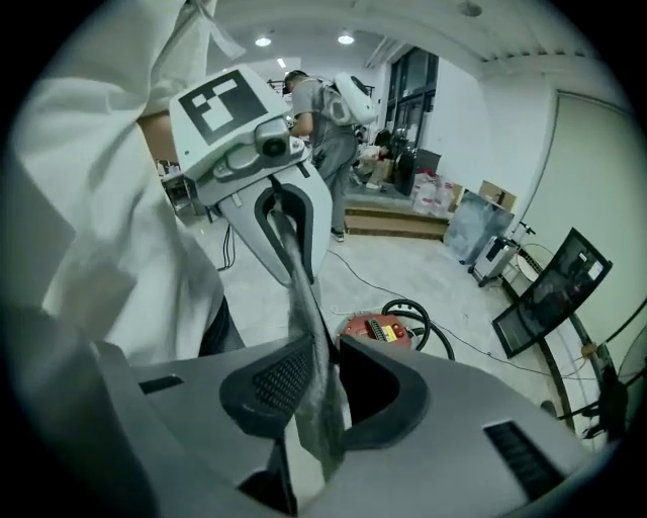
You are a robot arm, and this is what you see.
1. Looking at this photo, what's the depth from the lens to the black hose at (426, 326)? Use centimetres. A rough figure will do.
81 centimetres
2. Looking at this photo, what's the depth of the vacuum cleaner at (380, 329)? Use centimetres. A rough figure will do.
49 centimetres
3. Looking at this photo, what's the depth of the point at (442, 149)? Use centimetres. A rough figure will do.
214 centimetres
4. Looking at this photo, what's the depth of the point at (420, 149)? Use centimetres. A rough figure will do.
194 centimetres
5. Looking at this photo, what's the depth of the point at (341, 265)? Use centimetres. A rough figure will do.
143 centimetres
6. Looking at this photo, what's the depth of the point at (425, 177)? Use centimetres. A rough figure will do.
202 centimetres
